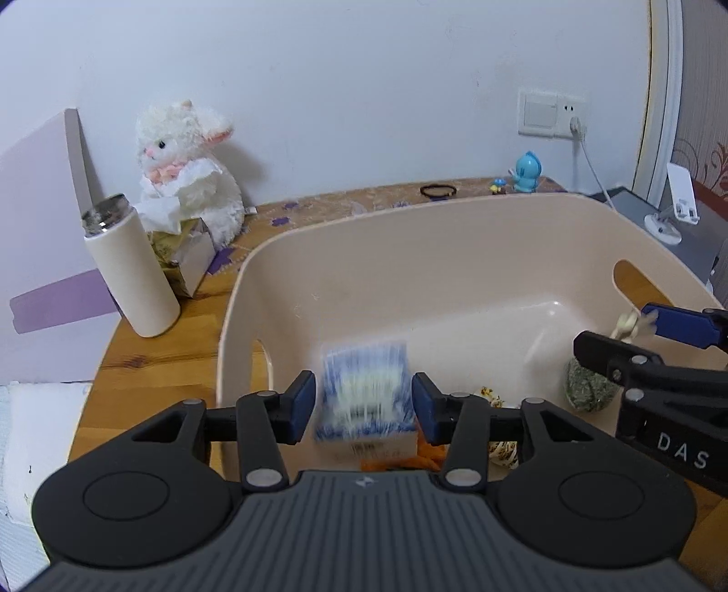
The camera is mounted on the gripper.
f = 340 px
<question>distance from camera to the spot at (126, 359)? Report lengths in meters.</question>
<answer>0.300</answer>
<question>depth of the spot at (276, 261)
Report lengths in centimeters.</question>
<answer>22.4</answer>
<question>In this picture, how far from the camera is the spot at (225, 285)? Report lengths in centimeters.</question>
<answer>38.5</answer>
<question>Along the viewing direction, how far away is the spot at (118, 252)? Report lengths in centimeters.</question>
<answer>25.6</answer>
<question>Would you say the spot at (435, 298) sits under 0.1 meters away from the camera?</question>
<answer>No.</answer>
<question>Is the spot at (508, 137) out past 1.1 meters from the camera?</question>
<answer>No.</answer>
